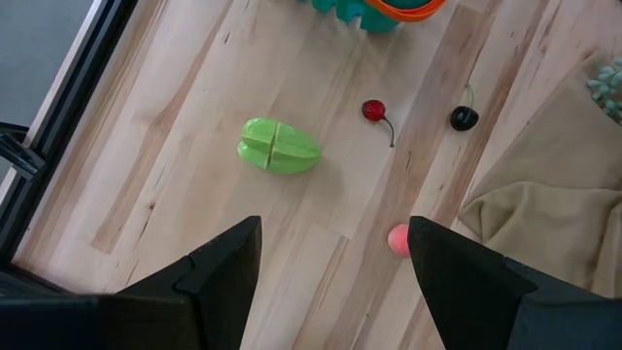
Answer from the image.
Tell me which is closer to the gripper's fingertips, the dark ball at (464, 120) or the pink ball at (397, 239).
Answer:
pink ball
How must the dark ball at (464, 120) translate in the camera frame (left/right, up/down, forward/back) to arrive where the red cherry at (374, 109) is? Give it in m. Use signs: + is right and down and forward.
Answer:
[-0.088, -0.011, 0.004]
